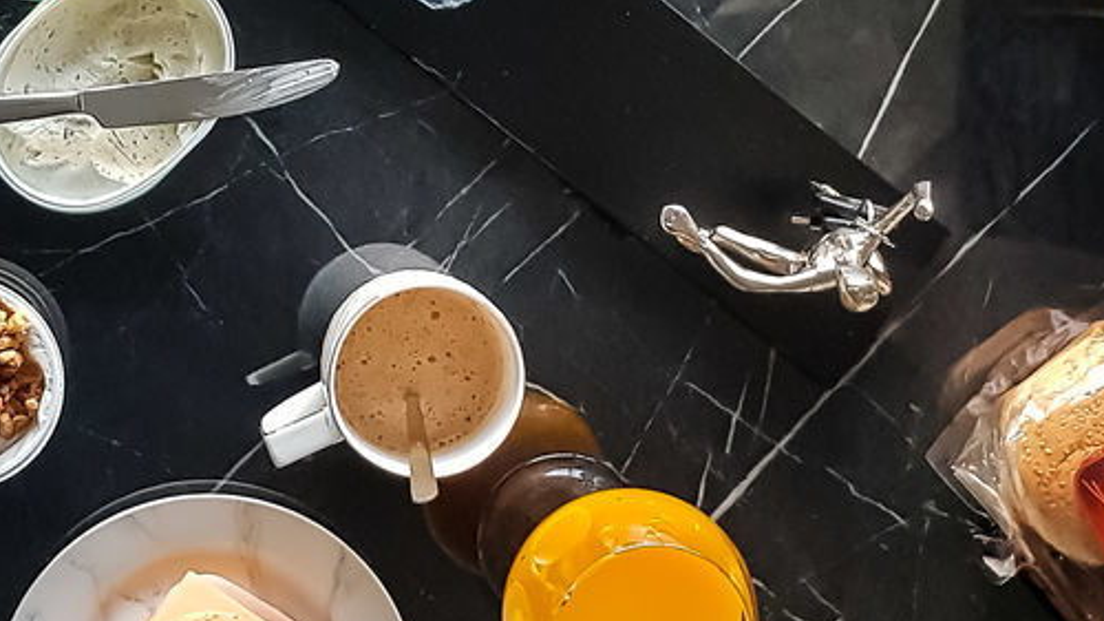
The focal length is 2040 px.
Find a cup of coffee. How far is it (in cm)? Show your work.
Pixel: (400, 363)
Endpoints: (261, 427), (513, 337)
Size in pixels = sqrt((513 - 261)**2 + (427 - 337)**2) = 268 px
Real size ~ 11.1 cm
Distance from the camera = focal length * real size / size in pixels = 2040 * 11.1 / 268 = 84.5 cm
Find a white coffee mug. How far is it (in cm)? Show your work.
Pixel: (323, 412)
Endpoints: (261, 425), (522, 348)
Size in pixels = sqrt((522 - 261)**2 + (425 - 348)**2) = 272 px
Real size ~ 10.9 cm
Distance from the camera = focal length * real size / size in pixels = 2040 * 10.9 / 272 = 81.8 cm
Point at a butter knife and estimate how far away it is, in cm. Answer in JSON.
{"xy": [87, 102], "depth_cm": 79.6}
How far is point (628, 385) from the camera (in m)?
0.90
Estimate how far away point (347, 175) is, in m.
0.89
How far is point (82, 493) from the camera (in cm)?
87.9
